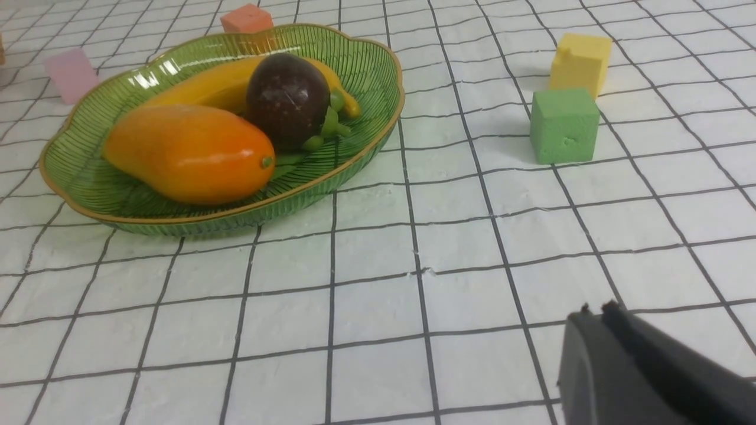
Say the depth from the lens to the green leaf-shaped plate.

Its depth is about 362 millimeters.

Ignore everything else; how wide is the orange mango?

roughly 59 millimeters

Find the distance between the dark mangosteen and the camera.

The camera is 349 millimeters from the dark mangosteen.

